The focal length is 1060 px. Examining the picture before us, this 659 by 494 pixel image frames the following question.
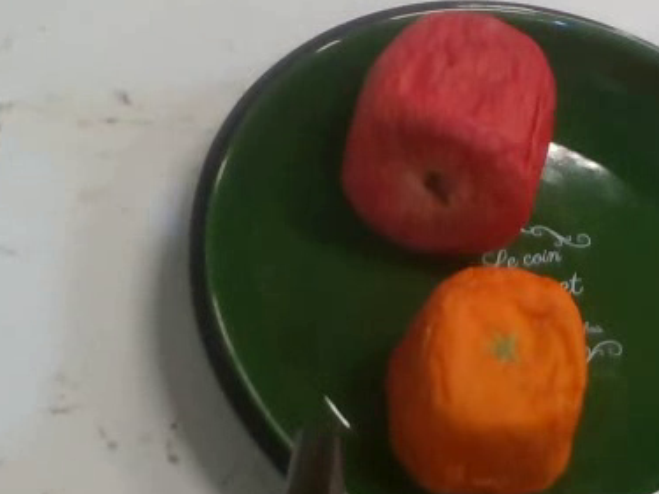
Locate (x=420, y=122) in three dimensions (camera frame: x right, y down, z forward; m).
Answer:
(0.028, -0.038, 0.322)

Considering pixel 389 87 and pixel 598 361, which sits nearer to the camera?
pixel 389 87

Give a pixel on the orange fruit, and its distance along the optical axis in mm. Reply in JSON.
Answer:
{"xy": [489, 382], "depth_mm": 289}

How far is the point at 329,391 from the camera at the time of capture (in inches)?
13.03

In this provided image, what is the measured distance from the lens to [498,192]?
1.083 feet

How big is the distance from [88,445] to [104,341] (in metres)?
0.034

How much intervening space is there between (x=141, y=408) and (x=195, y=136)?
0.353 ft

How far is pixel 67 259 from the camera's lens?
0.347m

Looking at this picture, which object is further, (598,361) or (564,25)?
(564,25)

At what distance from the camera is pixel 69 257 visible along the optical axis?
34.8 cm

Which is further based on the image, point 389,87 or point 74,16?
point 74,16

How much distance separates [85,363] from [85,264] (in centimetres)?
3.6

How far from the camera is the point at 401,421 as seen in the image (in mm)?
307

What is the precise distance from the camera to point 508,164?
0.323 meters

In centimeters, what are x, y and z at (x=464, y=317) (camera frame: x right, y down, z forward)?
(3.8, 2.0, 29.8)

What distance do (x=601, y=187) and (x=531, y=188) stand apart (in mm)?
73

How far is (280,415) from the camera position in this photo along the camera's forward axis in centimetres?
29.8

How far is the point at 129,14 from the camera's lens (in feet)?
1.347
